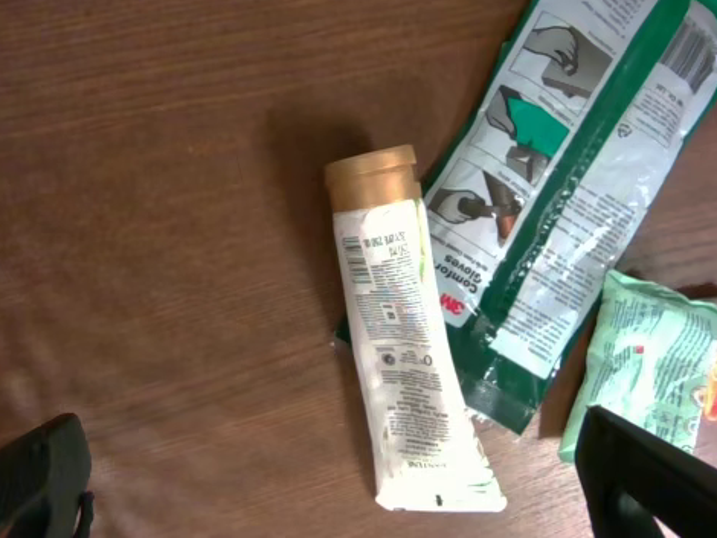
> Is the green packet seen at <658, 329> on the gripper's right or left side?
Right.
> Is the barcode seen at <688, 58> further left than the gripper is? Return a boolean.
False
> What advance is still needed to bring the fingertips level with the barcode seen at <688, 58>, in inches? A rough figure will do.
Roughly 10 inches.
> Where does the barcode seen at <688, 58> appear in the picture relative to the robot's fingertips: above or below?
Above.
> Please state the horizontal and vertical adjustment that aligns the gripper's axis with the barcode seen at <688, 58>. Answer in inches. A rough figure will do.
Right by 8 inches; up by 2 inches.
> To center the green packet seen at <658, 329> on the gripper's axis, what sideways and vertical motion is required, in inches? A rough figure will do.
Right by 7 inches; down by 4 inches.
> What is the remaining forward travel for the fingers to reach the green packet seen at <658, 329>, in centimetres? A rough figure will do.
Roughly 17 centimetres.
